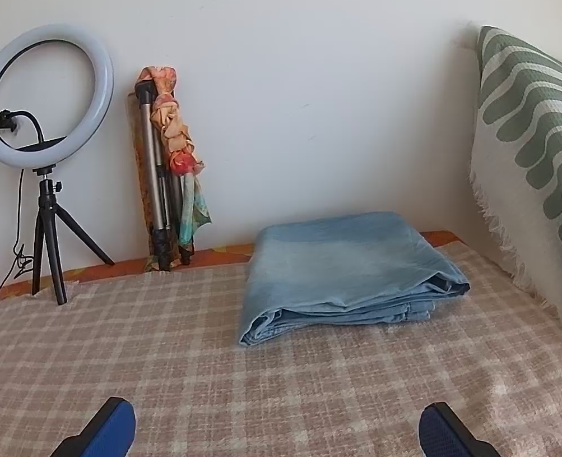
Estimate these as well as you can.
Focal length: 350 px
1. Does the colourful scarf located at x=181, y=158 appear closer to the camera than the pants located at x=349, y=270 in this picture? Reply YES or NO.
NO.
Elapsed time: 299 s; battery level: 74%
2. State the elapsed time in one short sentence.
The elapsed time is 299 s.
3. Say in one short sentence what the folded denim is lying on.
The folded denim is lying on a checked cloth.
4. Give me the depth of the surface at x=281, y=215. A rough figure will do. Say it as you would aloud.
Six hundred four millimetres.
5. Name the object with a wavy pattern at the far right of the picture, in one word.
Pillow
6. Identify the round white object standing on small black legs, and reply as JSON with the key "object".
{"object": "ring light"}
